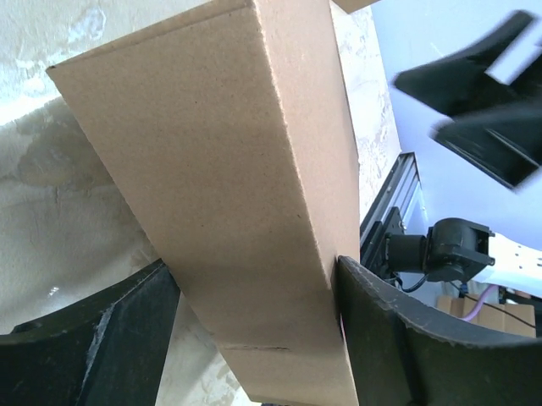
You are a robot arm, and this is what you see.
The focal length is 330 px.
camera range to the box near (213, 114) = 9.1 centimeters
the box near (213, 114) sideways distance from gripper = 0.9 centimeters to the left
